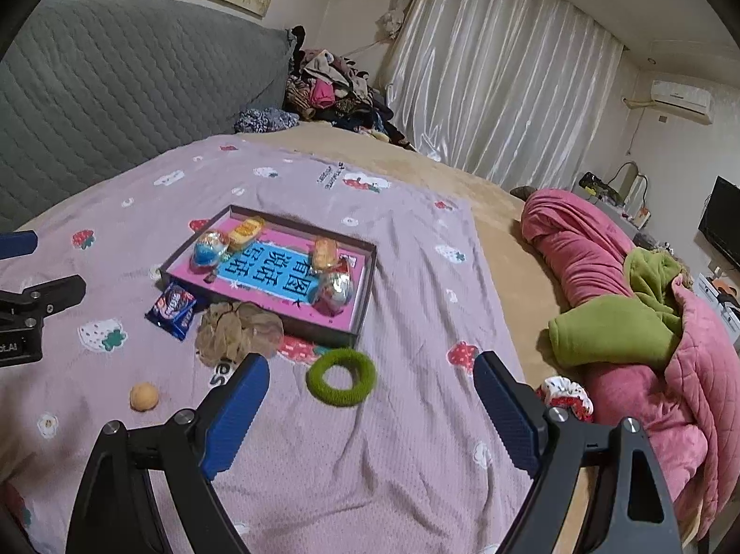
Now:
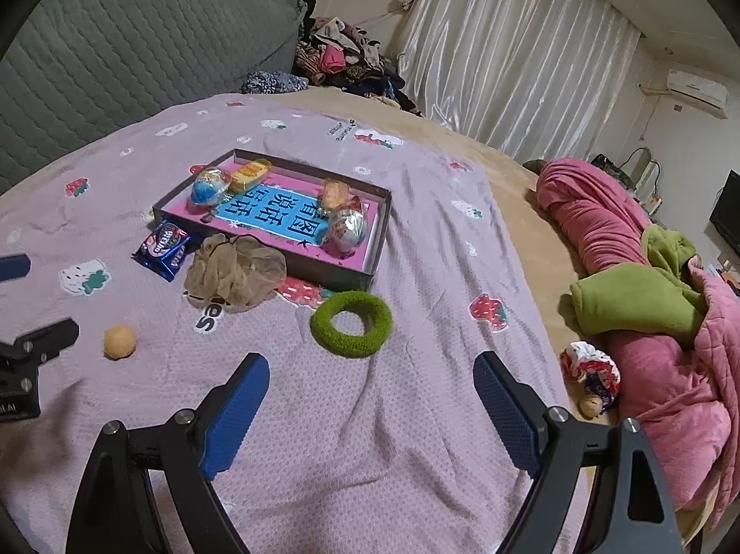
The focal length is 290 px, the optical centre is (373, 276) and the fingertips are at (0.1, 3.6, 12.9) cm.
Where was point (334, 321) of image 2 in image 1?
[326, 375]
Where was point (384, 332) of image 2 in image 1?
[368, 385]
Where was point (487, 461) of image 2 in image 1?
[458, 489]
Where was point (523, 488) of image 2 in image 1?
[491, 510]
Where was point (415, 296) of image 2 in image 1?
[397, 348]
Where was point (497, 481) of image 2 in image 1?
[467, 506]
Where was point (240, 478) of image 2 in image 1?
[254, 506]
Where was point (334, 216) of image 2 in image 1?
[324, 278]
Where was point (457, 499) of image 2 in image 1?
[430, 520]
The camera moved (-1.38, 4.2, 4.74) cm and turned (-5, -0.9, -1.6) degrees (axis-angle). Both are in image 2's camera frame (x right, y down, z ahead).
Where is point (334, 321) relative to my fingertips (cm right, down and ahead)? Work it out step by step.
Same point in image 1: (326, 375)
Lens distortion: too large to triangulate
Depth by eye ≈ 28.8 cm
Right of the camera = (x − centre x) × depth / focal length = (334 − 373) × 28.8 / 290 = -3.9 cm
Down from the camera = (y − centre y) × depth / focal length = (321 − 276) × 28.8 / 290 = 4.5 cm
Offset = (right, down, depth) − fingertips = (-3.9, 4.5, 28.8) − (0.1, 3.6, 12.9) = (-4.0, 0.9, 15.9) cm
Between the fingers? no
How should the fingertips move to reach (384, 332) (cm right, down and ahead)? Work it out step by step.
Same point in image 1: (368, 385)
Lens distortion: too large to triangulate
Depth by eye ≈ 26.7 cm
Right of the camera = (x − centre x) × depth / focal length = (384 − 373) × 26.7 / 290 = 1.0 cm
Down from the camera = (y − centre y) × depth / focal length = (332 − 276) × 26.7 / 290 = 5.2 cm
Offset = (right, down, depth) − fingertips = (1.0, 5.2, 26.7) − (0.1, 3.6, 12.9) = (0.9, 1.6, 13.8) cm
Between the fingers? no
